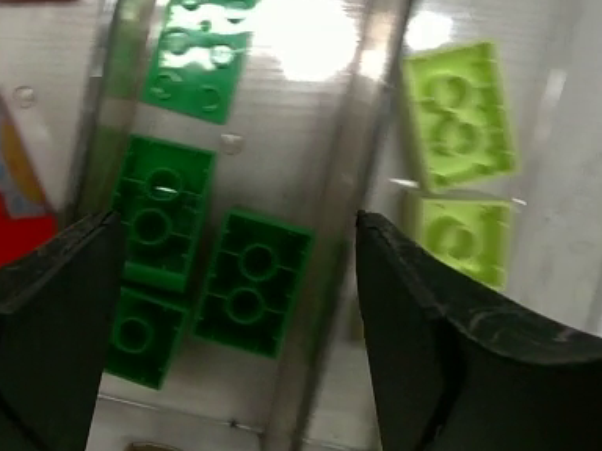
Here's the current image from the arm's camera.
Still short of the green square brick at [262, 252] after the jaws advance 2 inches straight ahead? Nope
